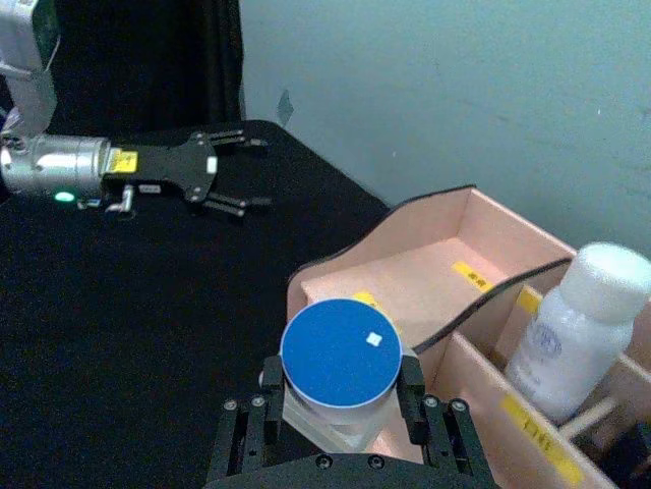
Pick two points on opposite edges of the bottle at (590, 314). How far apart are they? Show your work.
True size: about 10.0 cm
Endpoints: (528, 399), (636, 253)
Apparent size = sqrt((636 - 528)^2 + (399 - 253)^2) = 182 px
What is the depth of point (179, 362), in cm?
35.7
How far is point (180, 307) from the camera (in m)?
0.411
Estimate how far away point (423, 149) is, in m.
0.522
